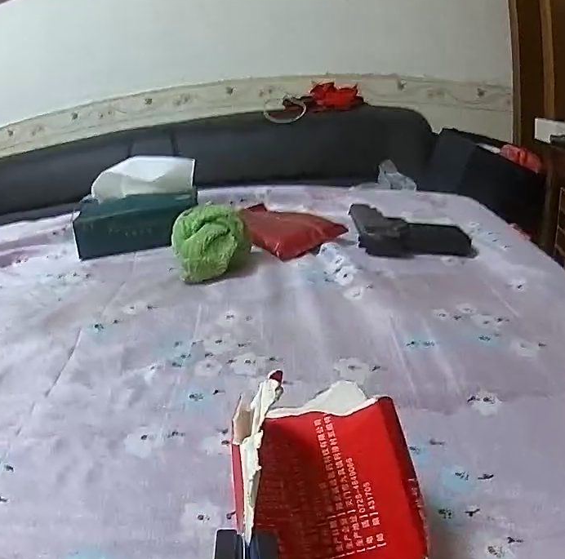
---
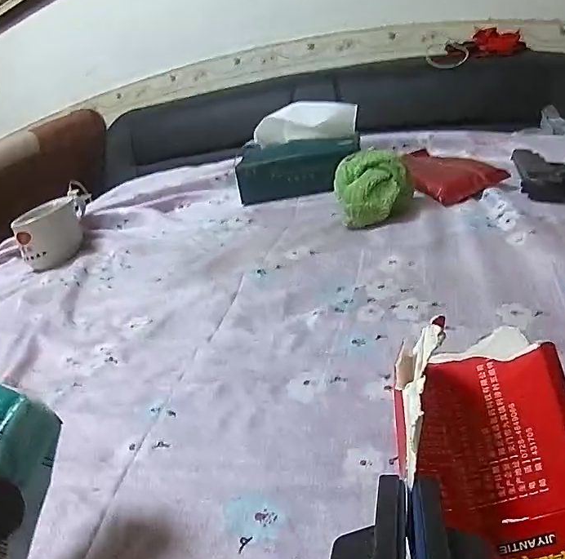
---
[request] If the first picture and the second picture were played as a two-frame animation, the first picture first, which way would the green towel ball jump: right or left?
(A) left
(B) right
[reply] B
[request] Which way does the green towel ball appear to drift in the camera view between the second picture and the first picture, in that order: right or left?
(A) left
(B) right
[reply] A
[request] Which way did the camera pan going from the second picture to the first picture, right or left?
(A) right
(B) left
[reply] A
